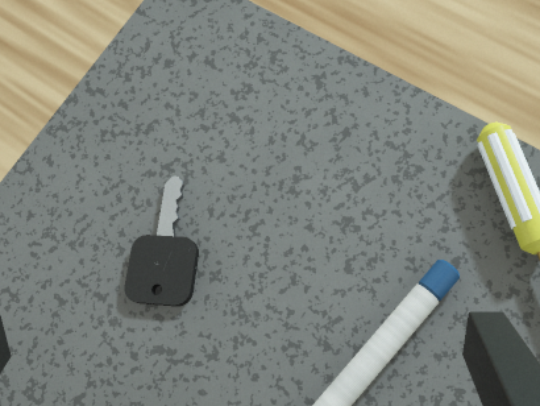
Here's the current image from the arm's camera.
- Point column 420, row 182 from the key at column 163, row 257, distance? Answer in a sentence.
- The distance from point column 420, row 182 to the key at column 163, row 257 is 9.6 centimetres.
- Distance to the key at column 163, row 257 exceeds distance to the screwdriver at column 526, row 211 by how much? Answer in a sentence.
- The key at column 163, row 257 sits deeper in the scene than the screwdriver at column 526, row 211, by 3.0 centimetres.
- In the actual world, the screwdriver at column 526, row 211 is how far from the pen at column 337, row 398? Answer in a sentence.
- The distance from the screwdriver at column 526, row 211 to the pen at column 337, row 398 is 8.4 centimetres.
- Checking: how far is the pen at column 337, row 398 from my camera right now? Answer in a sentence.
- The distance from the camera to the pen at column 337, row 398 is 19.1 centimetres.
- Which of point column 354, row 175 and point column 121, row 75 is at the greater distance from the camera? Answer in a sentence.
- For point column 354, row 175 versus point column 121, row 75, the deeper object is point column 121, row 75.
